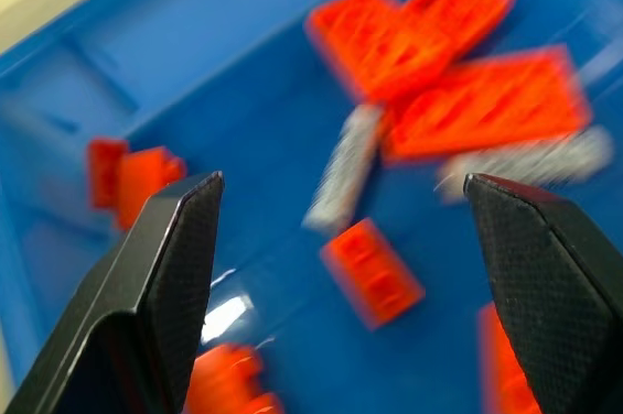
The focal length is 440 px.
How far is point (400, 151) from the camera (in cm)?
15.8
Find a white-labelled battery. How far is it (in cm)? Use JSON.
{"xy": [330, 215], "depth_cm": 15.2}
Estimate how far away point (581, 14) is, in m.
0.169
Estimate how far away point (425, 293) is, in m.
0.140
